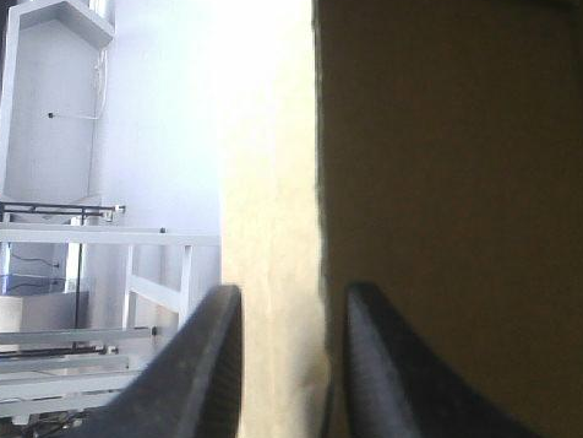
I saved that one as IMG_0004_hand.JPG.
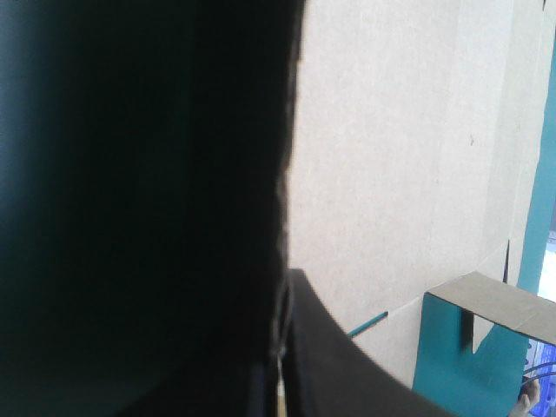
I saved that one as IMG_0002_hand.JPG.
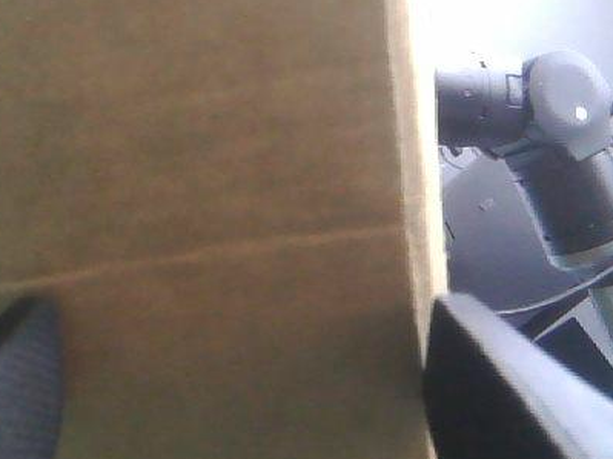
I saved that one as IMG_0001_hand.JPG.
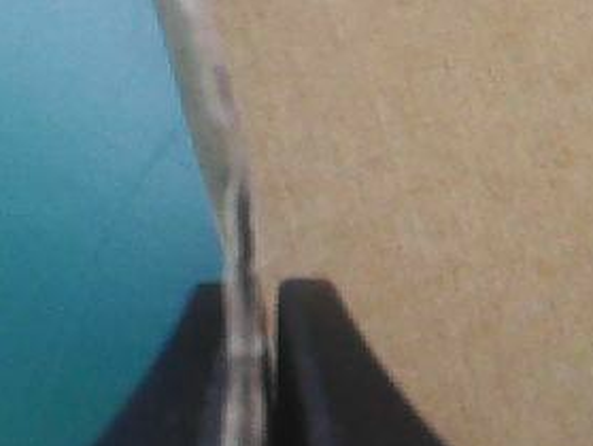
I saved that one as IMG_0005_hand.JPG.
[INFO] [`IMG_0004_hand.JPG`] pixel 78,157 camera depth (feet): 16.8
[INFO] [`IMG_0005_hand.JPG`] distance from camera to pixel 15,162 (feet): 1.0
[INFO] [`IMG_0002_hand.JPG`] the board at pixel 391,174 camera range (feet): 0.8
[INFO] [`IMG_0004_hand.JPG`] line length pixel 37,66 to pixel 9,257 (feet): 5.4
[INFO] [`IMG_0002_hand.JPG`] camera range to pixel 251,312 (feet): 0.3
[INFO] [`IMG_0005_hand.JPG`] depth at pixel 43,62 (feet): 1.0
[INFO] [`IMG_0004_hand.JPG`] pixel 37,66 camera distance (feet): 16.0
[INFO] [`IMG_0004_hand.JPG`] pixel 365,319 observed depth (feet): 0.3
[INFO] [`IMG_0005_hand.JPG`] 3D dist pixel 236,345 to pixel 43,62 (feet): 0.7
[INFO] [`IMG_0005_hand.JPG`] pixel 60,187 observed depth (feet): 1.0
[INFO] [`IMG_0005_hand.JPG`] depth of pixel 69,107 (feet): 1.0
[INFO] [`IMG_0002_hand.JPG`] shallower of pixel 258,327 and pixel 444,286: pixel 258,327
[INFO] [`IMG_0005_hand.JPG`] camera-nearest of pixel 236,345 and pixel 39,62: pixel 236,345
